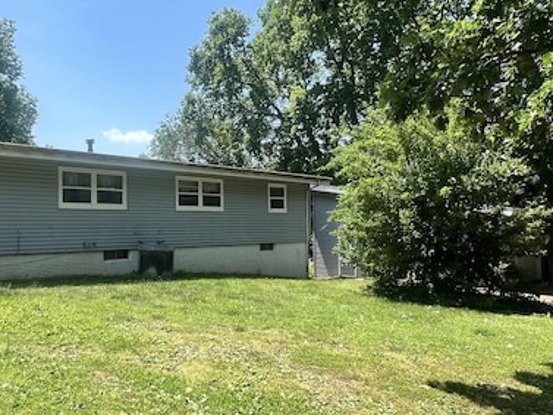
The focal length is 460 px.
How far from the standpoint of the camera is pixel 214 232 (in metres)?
14.0

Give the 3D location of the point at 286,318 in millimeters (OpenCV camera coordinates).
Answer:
(123, 1777, 7314)

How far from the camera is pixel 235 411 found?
3.58m

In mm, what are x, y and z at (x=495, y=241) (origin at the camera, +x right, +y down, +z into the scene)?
(4787, 782, 11137)

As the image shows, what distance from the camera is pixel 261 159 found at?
32500mm

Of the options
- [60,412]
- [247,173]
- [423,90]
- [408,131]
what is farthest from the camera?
[247,173]

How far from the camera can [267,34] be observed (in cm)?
3010

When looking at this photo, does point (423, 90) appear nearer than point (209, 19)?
Yes

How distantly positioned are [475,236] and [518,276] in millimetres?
1356

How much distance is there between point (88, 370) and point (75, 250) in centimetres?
743

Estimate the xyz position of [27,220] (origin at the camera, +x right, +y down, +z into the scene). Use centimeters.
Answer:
(-581, 31, 990)

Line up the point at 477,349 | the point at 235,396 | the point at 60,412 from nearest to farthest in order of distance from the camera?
1. the point at 60,412
2. the point at 235,396
3. the point at 477,349

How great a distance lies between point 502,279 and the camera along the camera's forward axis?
11345 mm

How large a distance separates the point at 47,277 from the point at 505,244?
1046 centimetres

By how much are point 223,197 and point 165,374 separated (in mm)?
10353

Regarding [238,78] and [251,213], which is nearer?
[251,213]

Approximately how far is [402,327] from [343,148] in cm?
571

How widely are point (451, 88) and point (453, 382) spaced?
302 centimetres

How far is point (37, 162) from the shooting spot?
10.1 metres

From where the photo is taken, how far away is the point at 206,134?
35.1 meters

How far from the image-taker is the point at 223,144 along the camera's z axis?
3405cm

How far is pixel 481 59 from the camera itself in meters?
5.07
